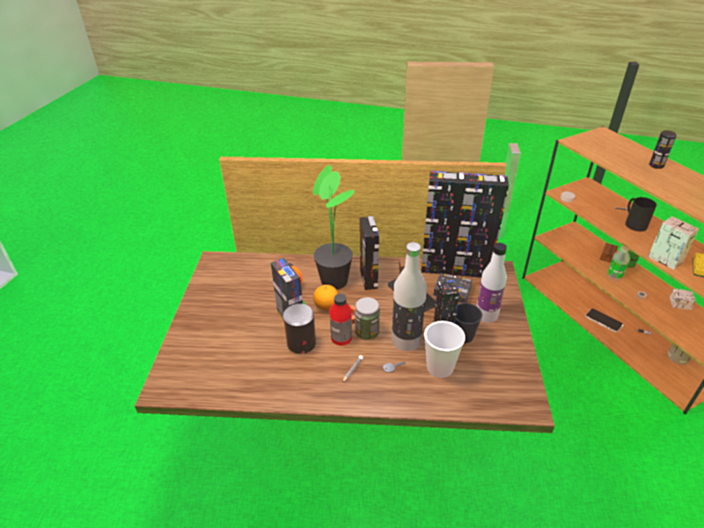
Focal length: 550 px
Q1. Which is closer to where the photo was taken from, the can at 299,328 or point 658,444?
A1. The can at 299,328

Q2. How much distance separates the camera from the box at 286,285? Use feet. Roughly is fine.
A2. 4 feet

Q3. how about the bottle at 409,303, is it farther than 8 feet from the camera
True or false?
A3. False

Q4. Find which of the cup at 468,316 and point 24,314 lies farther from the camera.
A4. Point 24,314

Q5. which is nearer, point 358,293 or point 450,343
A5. Point 450,343

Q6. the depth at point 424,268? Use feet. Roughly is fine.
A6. 5 feet

